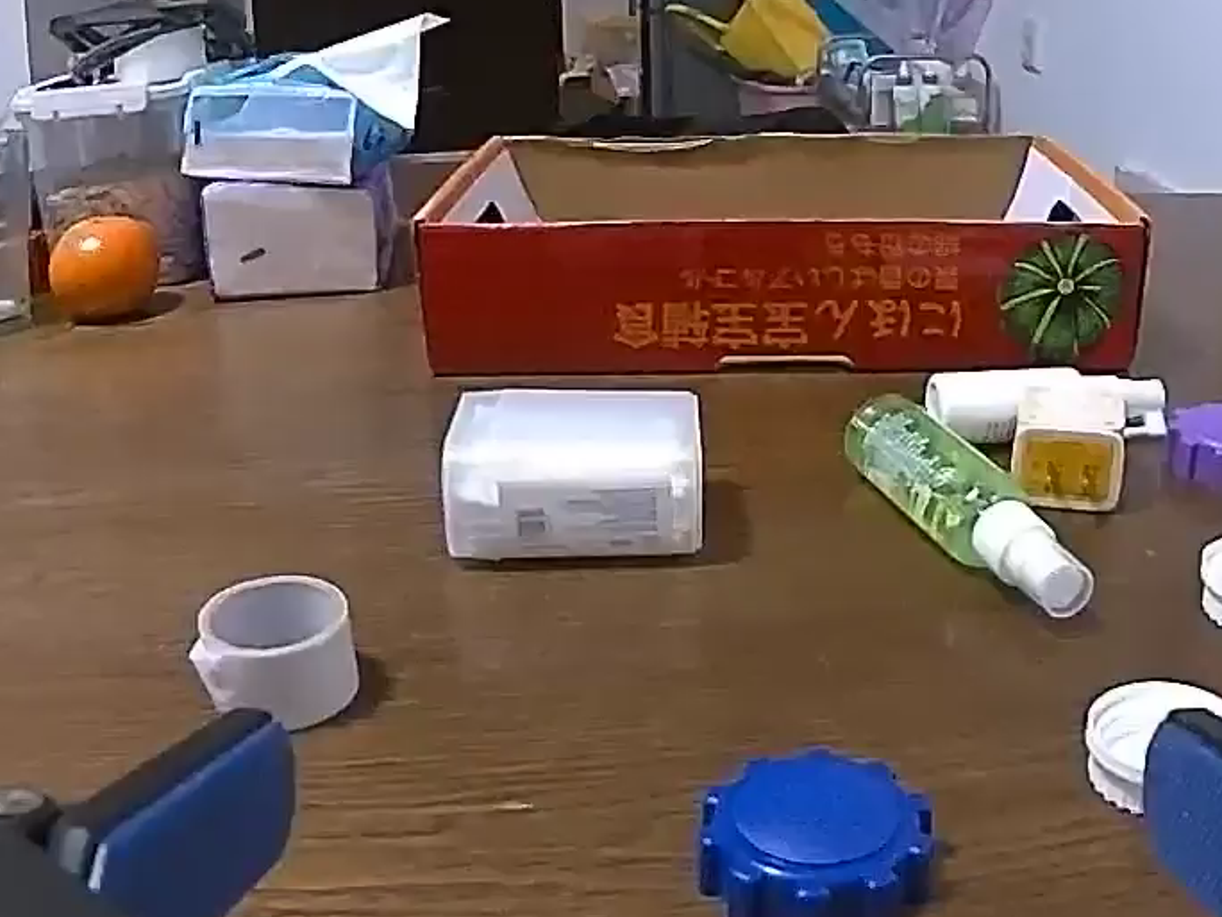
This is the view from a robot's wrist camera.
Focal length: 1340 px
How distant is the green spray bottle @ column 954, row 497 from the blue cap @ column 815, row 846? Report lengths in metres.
0.170 m
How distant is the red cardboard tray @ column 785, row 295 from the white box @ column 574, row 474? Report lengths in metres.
0.192 m
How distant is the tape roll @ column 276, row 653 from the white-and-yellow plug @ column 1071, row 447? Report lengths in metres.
0.273 m
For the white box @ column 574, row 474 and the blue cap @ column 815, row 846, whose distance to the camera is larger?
the white box
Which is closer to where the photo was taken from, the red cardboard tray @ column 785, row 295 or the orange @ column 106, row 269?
the red cardboard tray
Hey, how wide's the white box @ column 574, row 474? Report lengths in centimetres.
8.4 cm
